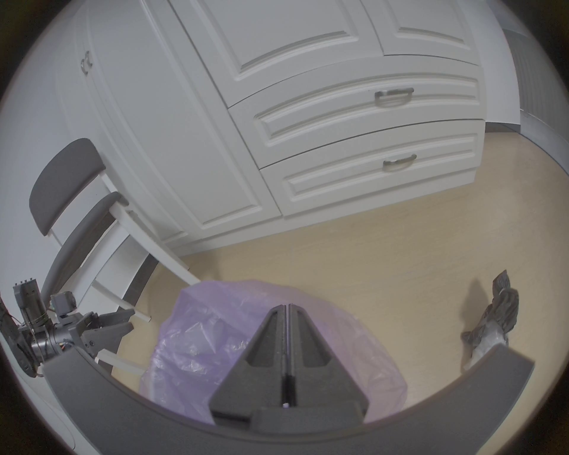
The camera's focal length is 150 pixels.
Prompt: How far into the scene is point column 216, row 230, counting from the camera? Reply in plain English.
Response: 60.7 cm, roughly.

Prompt: I'm wondering how far point column 159, row 117 is from point column 149, row 220. Reply in plain English.
Response: I get 50.6 cm.

Prompt: What's the range from the camera to point column 393, row 102? Reply in plain English.
Response: It's about 26.0 cm away.

Prompt: From the camera's point of view, is point column 184, row 244 more than 30 cm away? True or false?
Response: true

Prompt: Which is nearer to us in this shot, point column 149, row 220 or point column 393, row 245? Reply in plain English.
Response: Point column 393, row 245, by the look of it.

Prompt: What distance is there between point column 184, row 244 and point column 216, row 230? Reply in plain English.
Response: Best guess: 25.5 cm.

Prompt: Estimate the distance between the camera and point column 166, row 262. Reply in plain English.
Response: That's 30.9 cm.

